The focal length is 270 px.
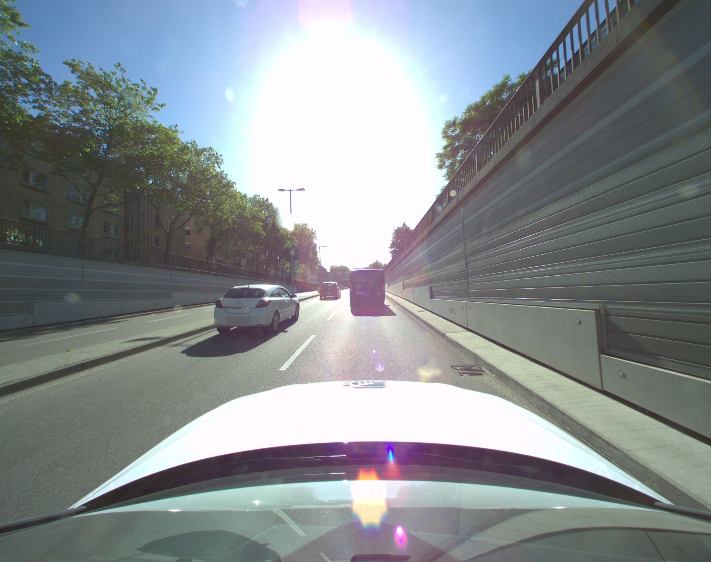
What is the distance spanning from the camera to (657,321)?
244 centimetres

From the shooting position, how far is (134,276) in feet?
55.0

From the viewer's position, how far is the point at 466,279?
7120 mm

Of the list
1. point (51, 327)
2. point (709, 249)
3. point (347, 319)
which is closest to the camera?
point (709, 249)

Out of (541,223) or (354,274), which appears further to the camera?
(354,274)

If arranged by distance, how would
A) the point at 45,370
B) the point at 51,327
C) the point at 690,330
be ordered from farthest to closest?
the point at 51,327, the point at 45,370, the point at 690,330

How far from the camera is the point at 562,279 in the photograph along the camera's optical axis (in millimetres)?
3605

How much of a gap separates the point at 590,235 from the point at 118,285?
67.7 feet

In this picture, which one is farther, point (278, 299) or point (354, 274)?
point (354, 274)

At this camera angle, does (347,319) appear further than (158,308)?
No

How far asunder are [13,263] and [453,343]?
16902 millimetres

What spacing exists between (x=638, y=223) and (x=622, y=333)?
113cm

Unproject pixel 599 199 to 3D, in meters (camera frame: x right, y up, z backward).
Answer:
(2.78, 0.91, -2.97)

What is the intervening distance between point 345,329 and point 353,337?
4.01ft

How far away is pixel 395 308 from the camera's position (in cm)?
1461

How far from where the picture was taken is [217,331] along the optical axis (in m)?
6.97

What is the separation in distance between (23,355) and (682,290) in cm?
1175

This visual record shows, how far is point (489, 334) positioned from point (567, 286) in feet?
8.12

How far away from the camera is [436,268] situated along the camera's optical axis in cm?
1003

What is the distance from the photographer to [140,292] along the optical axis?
17202 mm

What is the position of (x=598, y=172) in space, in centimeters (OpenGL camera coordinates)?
(278, 121, -298)

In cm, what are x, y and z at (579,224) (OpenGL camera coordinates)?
(281, 69, -327)

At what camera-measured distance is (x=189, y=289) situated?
21.8 metres
